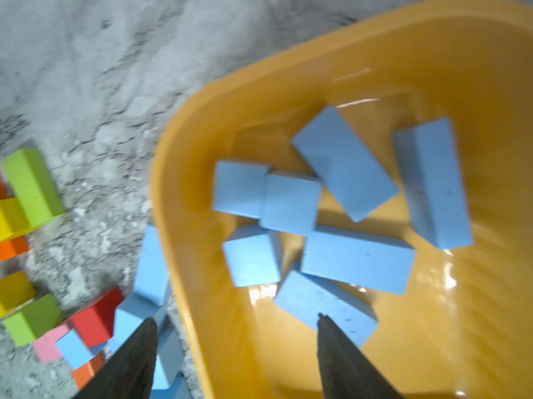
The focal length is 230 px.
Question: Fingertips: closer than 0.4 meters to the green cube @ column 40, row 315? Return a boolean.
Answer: True

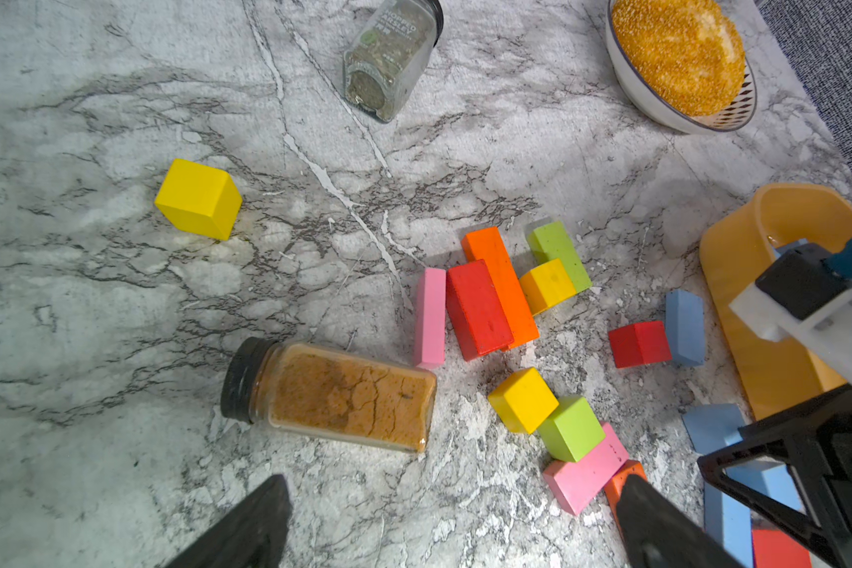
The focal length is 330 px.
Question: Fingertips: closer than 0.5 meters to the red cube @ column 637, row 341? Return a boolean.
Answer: True

